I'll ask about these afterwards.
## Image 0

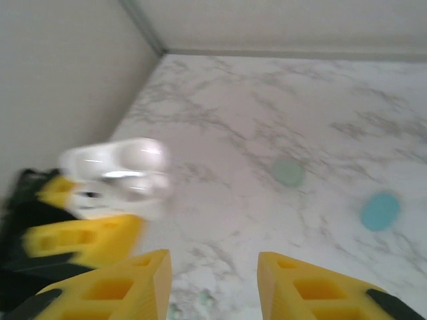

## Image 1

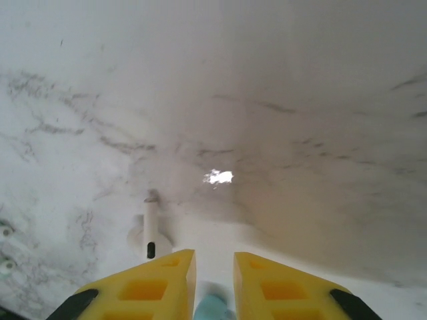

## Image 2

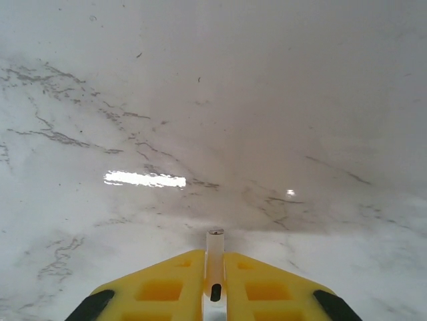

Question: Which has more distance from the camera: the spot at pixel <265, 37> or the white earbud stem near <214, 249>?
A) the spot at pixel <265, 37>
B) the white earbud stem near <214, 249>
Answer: B)

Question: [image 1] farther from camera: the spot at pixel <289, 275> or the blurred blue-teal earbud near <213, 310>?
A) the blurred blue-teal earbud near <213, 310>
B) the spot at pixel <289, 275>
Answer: A)

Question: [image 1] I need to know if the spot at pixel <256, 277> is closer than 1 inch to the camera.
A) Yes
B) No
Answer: B)

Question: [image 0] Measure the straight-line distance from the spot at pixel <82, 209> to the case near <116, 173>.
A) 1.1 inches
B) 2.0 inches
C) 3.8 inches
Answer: A)

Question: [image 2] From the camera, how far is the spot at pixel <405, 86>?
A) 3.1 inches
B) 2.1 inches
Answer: A)

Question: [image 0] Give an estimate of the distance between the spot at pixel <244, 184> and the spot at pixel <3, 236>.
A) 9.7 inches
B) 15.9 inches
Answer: B)

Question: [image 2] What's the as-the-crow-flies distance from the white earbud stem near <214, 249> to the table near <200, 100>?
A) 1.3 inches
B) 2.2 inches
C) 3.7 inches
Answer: B)

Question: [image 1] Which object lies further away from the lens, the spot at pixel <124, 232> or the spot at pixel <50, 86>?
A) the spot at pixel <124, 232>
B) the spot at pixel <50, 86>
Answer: A)

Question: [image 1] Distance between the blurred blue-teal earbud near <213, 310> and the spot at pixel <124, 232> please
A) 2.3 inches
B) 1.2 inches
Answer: A)

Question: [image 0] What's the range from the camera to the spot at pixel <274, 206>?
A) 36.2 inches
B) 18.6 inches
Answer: B)

